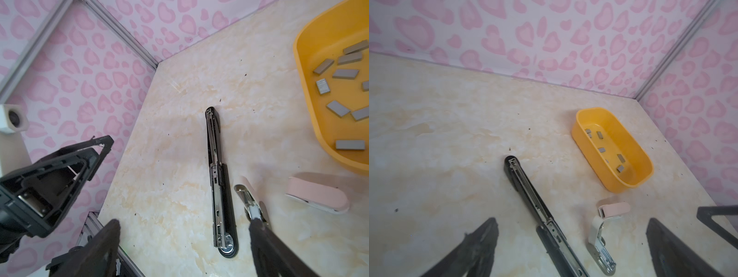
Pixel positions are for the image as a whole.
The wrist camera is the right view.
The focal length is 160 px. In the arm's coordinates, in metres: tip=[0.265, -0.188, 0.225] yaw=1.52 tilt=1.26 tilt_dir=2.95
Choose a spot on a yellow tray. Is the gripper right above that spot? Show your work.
Yellow tray: at (616, 186)
Where the gripper would land: (512, 271)
Error right in the picture ~ 0.197 m
Error up in the picture ~ 0.148 m
Picture right, in the arm's axes = (cos(yaw), sin(yaw)) = (cos(1.52), sin(1.52)) = (0.051, 0.999)
Picture up, in the arm's axes = (-sin(yaw), cos(yaw)) = (-0.999, 0.051)
Move = error right * picture right + error up * picture up = 0.197 * (0.051, 0.999) + 0.148 * (-0.999, 0.051) = (-0.138, 0.204) m
Goal = tip + move = (0.265, -0.188) + (-0.138, 0.204) = (0.127, 0.016) m
Length of the move = sqrt((-0.138)**2 + 0.204**2) = 0.246 m
Lined up (within 0.02 m)? 0.246 >= 0.02, so no
